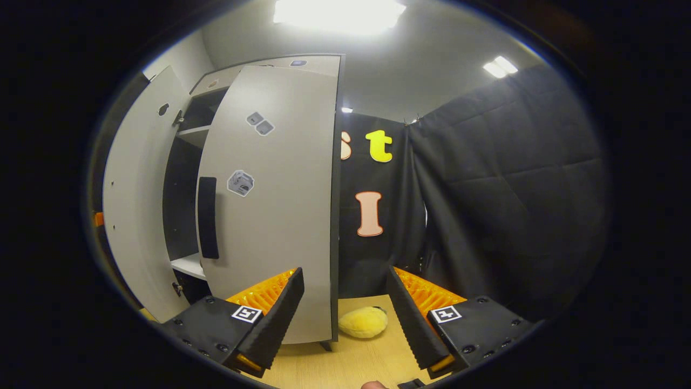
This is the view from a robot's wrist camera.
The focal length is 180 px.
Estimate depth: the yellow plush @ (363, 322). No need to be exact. 45 cm
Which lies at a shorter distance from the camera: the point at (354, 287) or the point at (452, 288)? The point at (452, 288)
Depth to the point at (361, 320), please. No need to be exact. 46 cm
